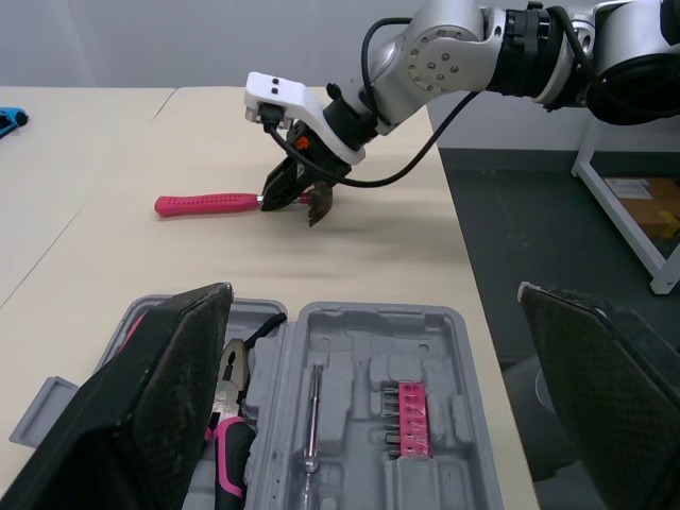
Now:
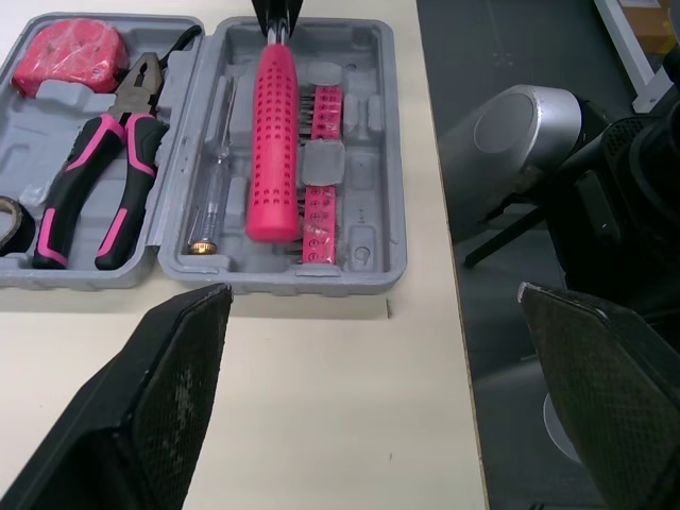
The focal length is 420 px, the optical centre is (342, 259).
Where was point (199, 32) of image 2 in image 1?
[283, 319]
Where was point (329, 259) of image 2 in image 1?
out of view
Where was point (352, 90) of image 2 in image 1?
[431, 383]
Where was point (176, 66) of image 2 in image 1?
[263, 357]
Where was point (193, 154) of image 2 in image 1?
[285, 474]
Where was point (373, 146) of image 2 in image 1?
[462, 455]
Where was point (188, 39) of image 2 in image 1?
[273, 326]
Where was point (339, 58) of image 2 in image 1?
[414, 343]
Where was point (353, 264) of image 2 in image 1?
out of view
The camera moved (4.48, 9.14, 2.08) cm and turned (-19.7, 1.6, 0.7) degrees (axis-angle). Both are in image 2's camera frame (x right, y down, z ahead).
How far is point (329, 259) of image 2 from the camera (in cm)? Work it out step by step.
Same point in image 1: out of view, so can't triangulate
Depth by eye ≈ 20.7 cm
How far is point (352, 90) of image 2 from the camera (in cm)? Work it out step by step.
Same point in image 1: (431, 383)
Lens distortion: small
Without the rotation = (431, 383) rotated by (19.7, -1.6, -0.7) degrees = (416, 234)
Disparity in y = 234 - 90 = 144 px
Pixels from centre = 234 - 259 = -25 px
Depth = (focal length × move down - pixels from centre × move ahead) / disparity = (420 × 9.14 - (-25) × 2.08) / 144 = (3838.8 - (-52)) / 144 = 3890.8 / 144 = 27.0 cm
